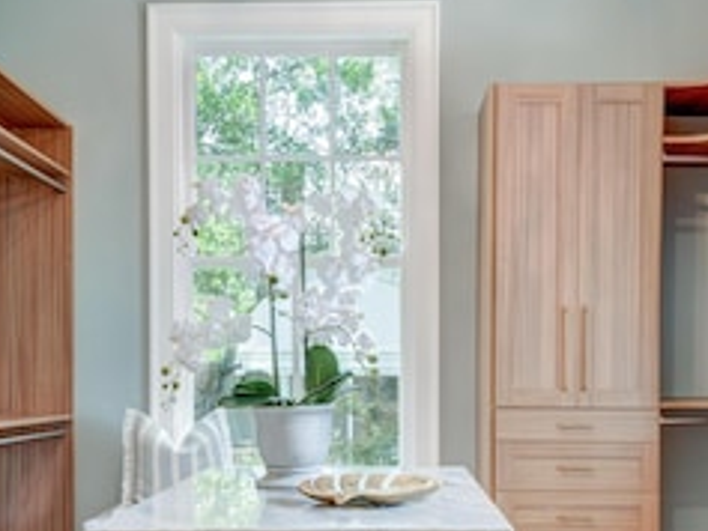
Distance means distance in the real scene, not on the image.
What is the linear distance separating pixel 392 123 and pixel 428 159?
235mm

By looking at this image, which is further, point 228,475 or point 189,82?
point 189,82

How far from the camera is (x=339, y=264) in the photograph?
1836 mm

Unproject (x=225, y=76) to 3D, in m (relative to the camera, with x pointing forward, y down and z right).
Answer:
(4.05, -0.74, -0.51)

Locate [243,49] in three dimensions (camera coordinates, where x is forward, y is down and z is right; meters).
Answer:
(4.06, -0.85, -0.44)

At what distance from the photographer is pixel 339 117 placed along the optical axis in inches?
157

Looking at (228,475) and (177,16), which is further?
(177,16)

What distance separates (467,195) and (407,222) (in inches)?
9.9

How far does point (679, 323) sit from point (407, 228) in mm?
1109

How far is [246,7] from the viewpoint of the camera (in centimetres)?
396

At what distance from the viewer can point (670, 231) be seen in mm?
3808

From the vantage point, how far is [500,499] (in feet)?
10.9

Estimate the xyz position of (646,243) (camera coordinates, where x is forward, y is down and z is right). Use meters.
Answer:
(3.44, -0.07, 1.02)

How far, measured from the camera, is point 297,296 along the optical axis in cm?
187

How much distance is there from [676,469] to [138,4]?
277cm

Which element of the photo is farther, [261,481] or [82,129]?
[82,129]

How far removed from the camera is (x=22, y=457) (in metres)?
3.71

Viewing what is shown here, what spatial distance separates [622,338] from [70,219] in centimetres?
211

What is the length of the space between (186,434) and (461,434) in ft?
3.48

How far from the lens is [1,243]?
3.82 meters

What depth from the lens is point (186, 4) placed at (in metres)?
3.99
